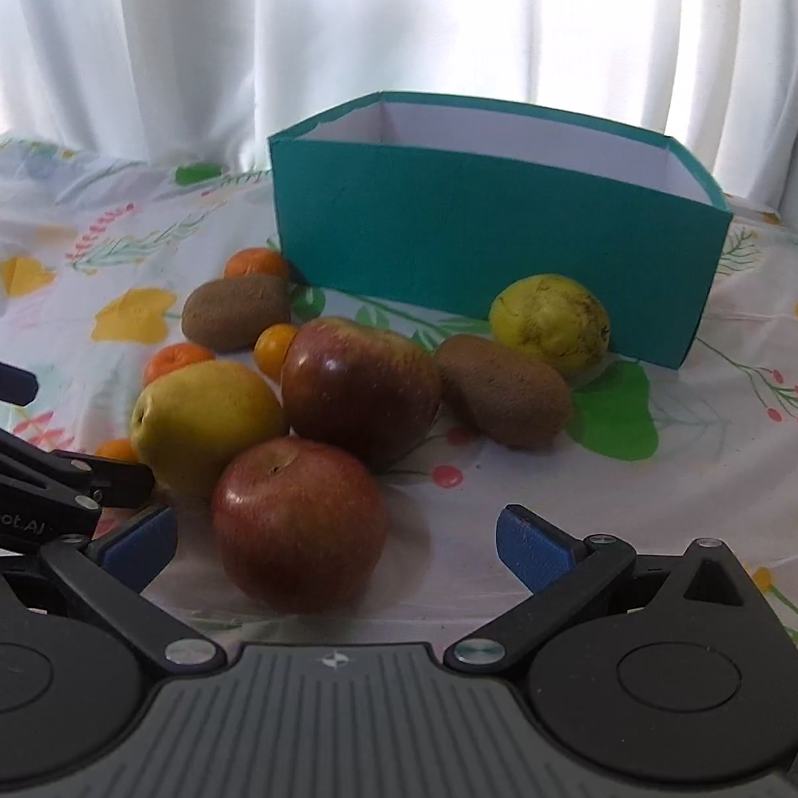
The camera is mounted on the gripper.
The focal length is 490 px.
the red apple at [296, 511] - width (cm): 6.1
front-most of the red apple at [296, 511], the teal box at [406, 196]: red apple
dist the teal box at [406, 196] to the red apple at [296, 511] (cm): 19.8
